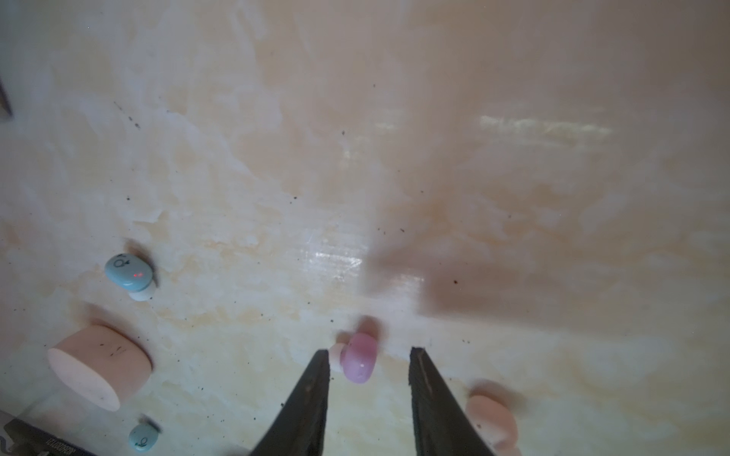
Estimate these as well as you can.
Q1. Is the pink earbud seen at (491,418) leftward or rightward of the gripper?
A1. Right.

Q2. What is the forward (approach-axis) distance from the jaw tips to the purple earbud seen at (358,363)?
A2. About 0.011 metres, forward only.

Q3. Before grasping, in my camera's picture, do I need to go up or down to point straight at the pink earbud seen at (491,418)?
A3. Down in the wrist-cam view.

